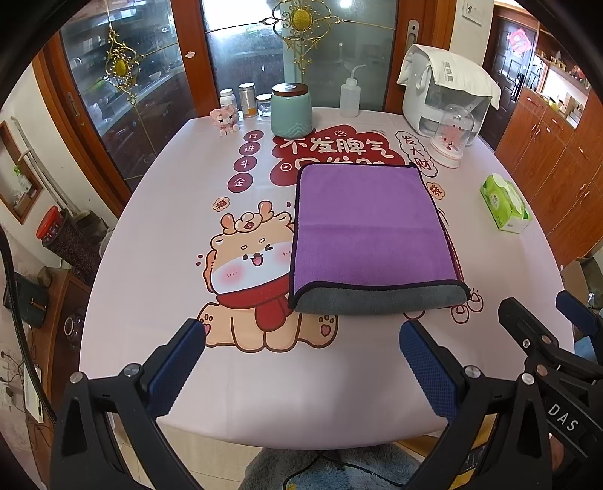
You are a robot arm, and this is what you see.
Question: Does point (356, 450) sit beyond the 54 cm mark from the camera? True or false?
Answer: false

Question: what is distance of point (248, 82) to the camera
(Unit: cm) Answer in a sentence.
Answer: Seen from the camera, point (248, 82) lies at a depth of 61.9 cm.

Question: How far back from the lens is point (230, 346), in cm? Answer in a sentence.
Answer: The range from the camera to point (230, 346) is 30.1 cm.

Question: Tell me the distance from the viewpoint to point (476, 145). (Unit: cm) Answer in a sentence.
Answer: The range from the camera to point (476, 145) is 59.8 cm.

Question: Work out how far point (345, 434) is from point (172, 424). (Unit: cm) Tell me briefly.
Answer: Straight-line distance, point (345, 434) to point (172, 424): 24.7 cm.

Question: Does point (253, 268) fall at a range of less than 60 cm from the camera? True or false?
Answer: true

